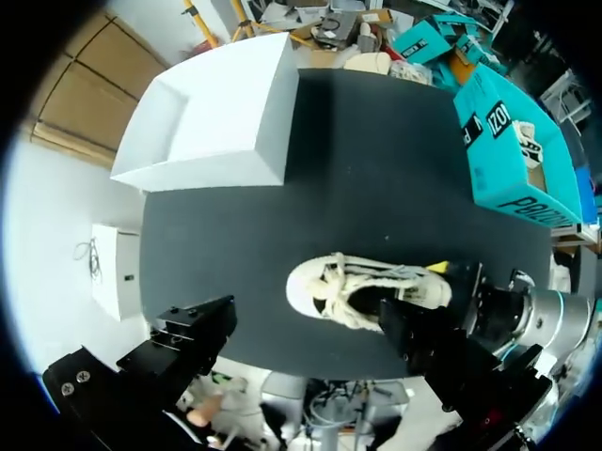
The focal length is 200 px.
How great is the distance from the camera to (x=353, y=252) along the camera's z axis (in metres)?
0.322

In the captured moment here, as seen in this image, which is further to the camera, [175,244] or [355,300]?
[175,244]

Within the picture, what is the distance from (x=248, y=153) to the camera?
0.215 meters

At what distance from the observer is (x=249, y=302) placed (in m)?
0.338

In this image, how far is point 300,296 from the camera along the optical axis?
0.279 m

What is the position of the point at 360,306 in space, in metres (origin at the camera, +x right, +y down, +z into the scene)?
(0.090, 0.127, 0.307)

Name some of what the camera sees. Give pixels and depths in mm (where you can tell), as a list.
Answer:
- white box (217, 122): 382 mm
- shoe (362, 289)
- teal shoebox (513, 150)

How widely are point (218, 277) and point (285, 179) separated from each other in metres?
0.224

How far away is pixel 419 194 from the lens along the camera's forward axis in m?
0.315

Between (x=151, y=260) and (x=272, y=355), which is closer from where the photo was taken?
(x=272, y=355)

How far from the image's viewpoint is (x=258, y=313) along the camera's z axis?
1.097 feet

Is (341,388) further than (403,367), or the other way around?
(341,388)

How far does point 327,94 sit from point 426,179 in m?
0.270

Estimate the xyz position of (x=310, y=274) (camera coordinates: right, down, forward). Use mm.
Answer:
(6, 64, 282)

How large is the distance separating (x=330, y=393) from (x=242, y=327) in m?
0.920

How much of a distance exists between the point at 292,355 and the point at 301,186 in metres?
0.313

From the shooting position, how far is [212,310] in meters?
0.080

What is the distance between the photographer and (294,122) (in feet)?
1.168
